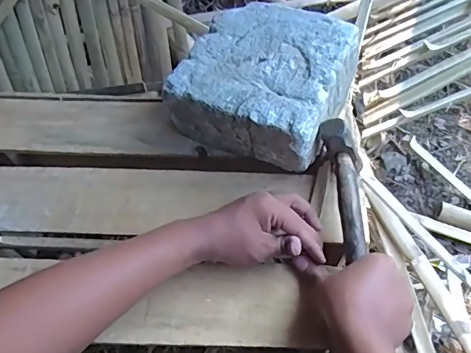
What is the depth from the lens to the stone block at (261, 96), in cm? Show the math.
Edges: (180, 61), (341, 110)
Real size parallel to the image plane ≈ 22.2 cm
Apparent size = √((341 − 180)² + (110 − 61)²) = 168 px
Focal length ≈ 460 px
Distance from the camera = focal length × real size ÷ apparent size = 460 × 22.2 ÷ 168 = 60.8 cm
